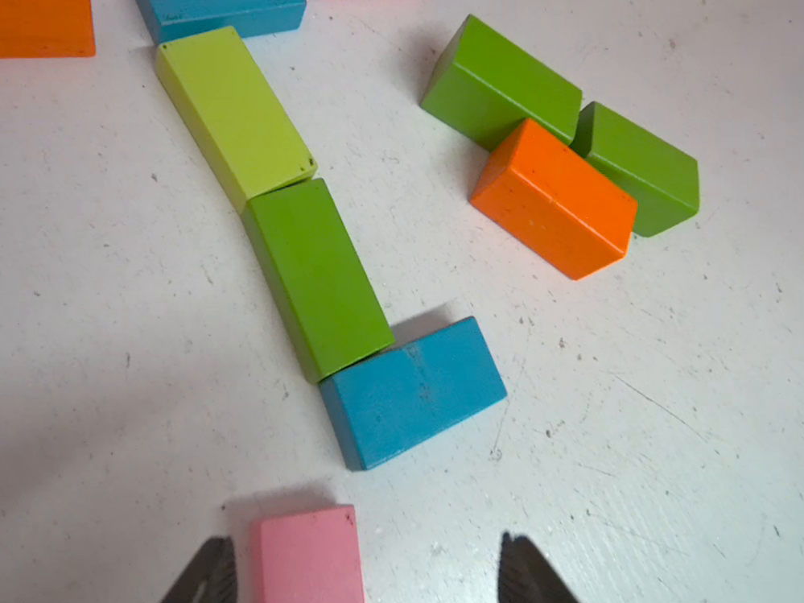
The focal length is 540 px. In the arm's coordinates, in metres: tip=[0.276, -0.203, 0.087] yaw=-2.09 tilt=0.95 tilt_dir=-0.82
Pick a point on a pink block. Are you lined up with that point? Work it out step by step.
Pink block: at (309, 594)
Where the gripper would land if it went straight down: (279, 551)
Error right in the picture ≈ 0.009 m
Error up in the picture ≈ -0.010 m
Picture right, in the arm's axes = (cos(yaw), sin(yaw)) = (cos(-2.09), sin(-2.09)) = (-0.496, -0.868)
Picture up, in the arm's axes = (-sin(yaw), cos(yaw)) = (0.868, -0.496)
Move = error right × picture right + error up × picture up = 0.009 × (-0.496, -0.868) + (-0.010) × (0.868, -0.496) = (-0.013, -0.003) m
Target = tip + move = (0.276, -0.203) + (-0.013, -0.003) = (0.263, -0.206) m
Length of the move = √((-0.013)² + (-0.003)²) = 0.013 m
Lined up (within 0.02 m)? 0.013 < 0.02, so yes
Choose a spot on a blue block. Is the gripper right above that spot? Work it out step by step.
Blue block: at (395, 399)
Where the gripper would land if it went straight down: (279, 551)
Error right in the picture ≈ 0.036 m
Error up in the picture ≈ 0.040 m
Picture right, in the arm's axes = (cos(yaw), sin(yaw)) = (cos(-2.09), sin(-2.09)) = (-0.496, -0.868)
Picture up, in the arm's axes = (-sin(yaw), cos(yaw)) = (0.868, -0.496)
Move = error right × picture right + error up × picture up = 0.036 × (-0.496, -0.868) + 0.040 × (0.868, -0.496) = (0.017, -0.051) m
Target = tip + move = (0.276, -0.203) + (0.017, -0.051) = (0.293, -0.254) m
Length of the move = √(0.017² + (-0.051)²) = 0.054 m
Lined up (within 0.02 m)? 0.054 ≥ 0.02, so no
